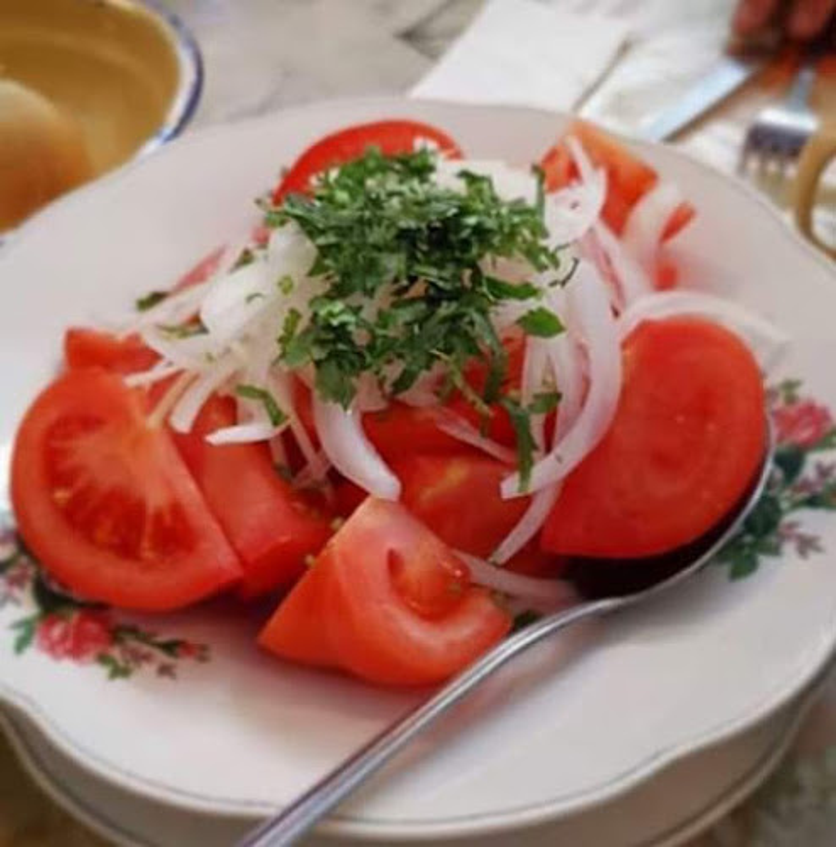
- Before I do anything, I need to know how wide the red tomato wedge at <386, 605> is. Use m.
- I'd estimate 0.040 m.
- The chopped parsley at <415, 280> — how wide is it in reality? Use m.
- Best guess: 0.064 m.
